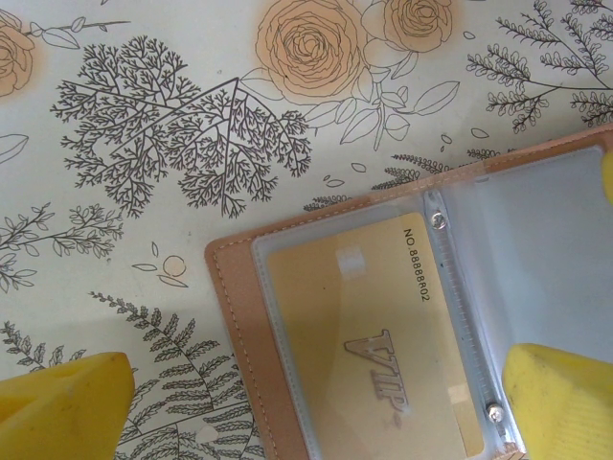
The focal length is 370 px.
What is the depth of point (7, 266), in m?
0.120
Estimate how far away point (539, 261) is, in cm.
13.8
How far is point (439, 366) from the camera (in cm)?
12.5
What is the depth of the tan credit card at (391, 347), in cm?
12.3
